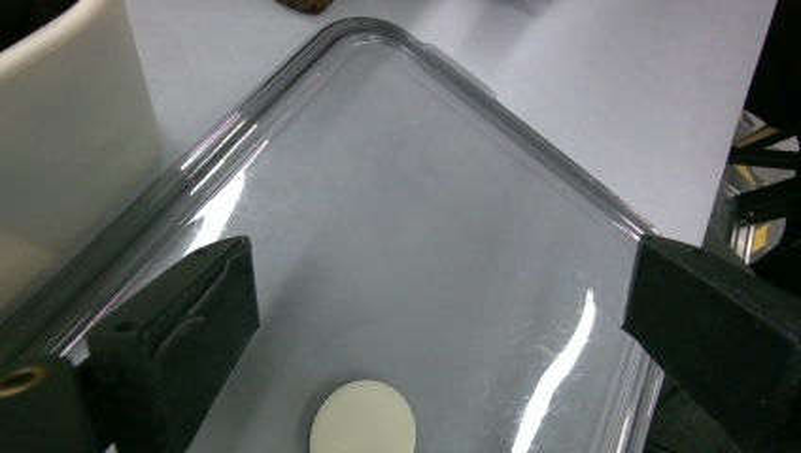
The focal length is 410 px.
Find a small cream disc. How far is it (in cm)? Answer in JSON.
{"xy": [363, 423], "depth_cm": 13.3}
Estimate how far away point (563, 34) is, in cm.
22.9
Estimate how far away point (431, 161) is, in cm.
17.6
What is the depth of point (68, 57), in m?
0.073
